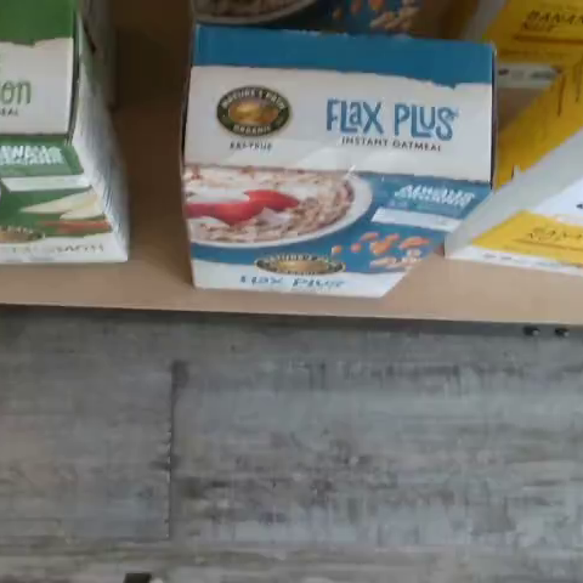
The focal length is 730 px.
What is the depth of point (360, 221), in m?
0.34
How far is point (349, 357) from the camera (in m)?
0.56
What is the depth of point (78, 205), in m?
0.37
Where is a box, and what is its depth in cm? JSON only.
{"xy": [339, 148], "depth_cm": 28.9}
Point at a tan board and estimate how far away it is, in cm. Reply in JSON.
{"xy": [445, 290], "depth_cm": 49.1}
